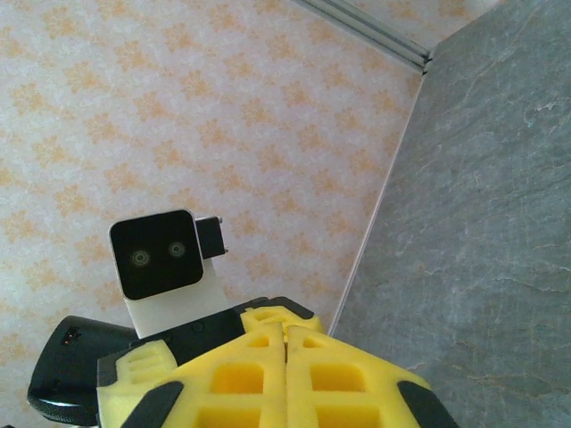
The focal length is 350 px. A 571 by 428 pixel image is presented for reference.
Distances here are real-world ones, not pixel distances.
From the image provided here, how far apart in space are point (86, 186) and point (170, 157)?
0.516 feet

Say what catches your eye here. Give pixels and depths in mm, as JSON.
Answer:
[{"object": "orange-patterned wall", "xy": [224, 117], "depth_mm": 683}]

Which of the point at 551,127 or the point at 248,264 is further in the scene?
the point at 248,264

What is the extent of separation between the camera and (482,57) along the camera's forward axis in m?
0.53

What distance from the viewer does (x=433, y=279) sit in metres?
0.46

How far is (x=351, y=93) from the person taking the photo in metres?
0.74

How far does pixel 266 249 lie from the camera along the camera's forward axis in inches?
28.20

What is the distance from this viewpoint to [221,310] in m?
0.20

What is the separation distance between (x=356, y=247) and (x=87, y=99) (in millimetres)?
599

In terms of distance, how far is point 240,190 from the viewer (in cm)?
69.8

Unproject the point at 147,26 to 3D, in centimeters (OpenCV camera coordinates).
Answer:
(-26.2, -34.3, 64.1)

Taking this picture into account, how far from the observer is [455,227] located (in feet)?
1.49

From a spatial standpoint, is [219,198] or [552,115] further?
[219,198]

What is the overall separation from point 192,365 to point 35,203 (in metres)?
0.69

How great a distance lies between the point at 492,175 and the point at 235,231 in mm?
458

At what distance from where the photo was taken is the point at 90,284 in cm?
63.9

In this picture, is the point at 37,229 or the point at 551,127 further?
the point at 37,229

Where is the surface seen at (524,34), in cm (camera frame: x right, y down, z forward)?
(31.7, -23.9, 46.6)
